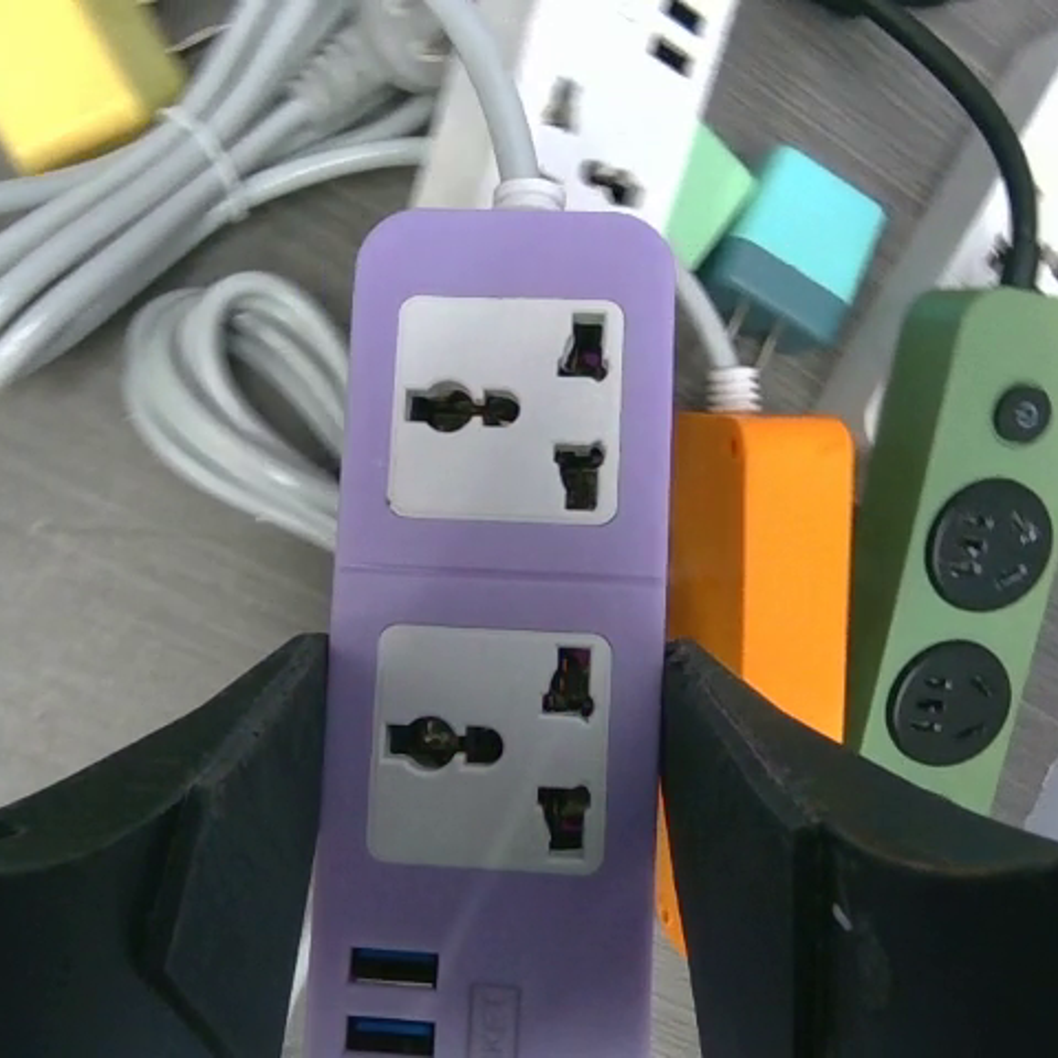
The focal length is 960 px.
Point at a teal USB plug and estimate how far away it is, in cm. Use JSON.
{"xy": [783, 270], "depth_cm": 27.0}
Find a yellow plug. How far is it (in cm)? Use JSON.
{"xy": [69, 71], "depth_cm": 21.9}
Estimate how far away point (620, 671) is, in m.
0.133
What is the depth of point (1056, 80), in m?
0.286
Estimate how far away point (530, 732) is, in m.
0.133
